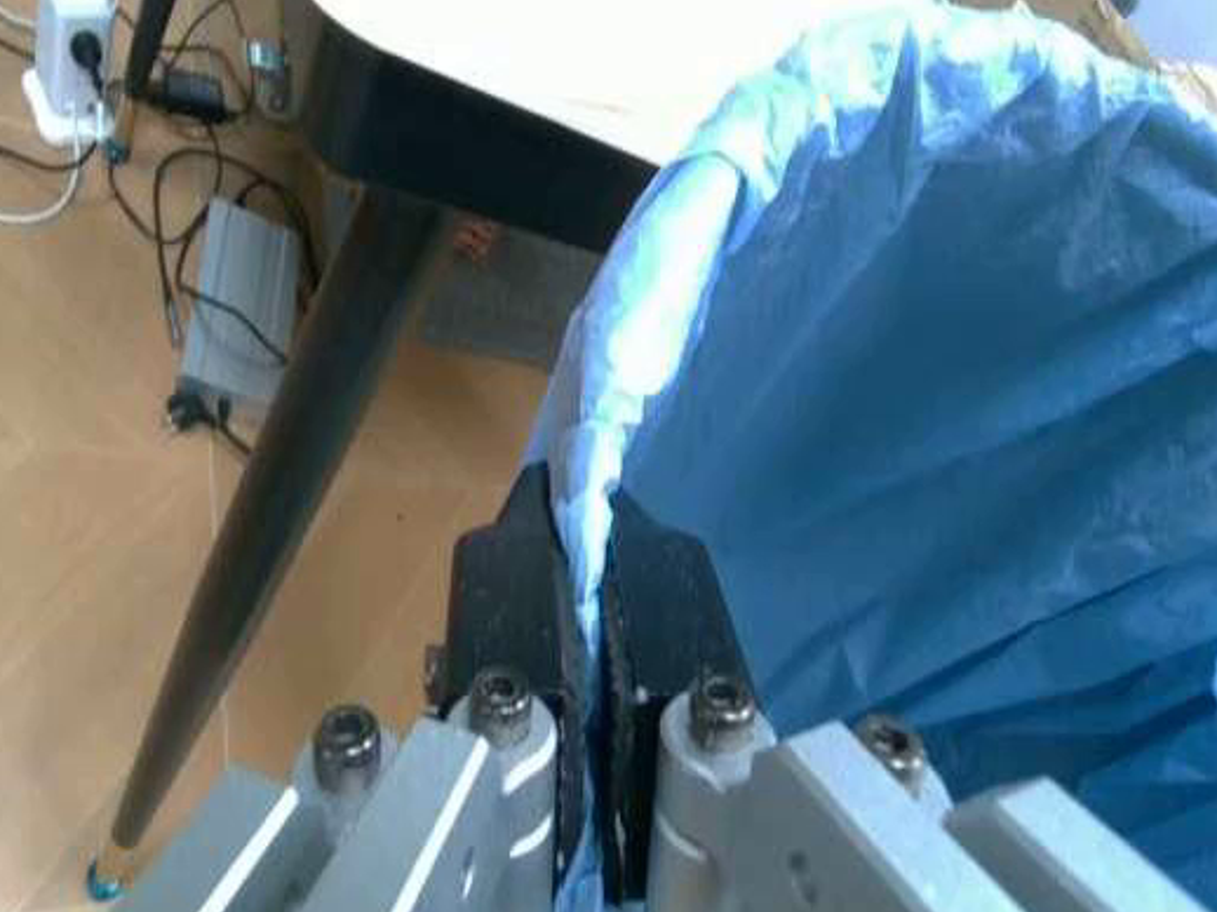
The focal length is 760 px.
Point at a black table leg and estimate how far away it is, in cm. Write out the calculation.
Location: (287, 464)
Edge pixels: (222, 524), (293, 554)
Size in the image = sqrt((293 - 222)^2 + (554 - 524)^2) = 77 px
Physical size: about 4.5 cm
Depth = focal length * physical size / size in the image = 760 * 4.5 / 77 = 44.4 cm
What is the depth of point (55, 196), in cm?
101.4
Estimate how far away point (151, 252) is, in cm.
105.7
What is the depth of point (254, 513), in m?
0.448
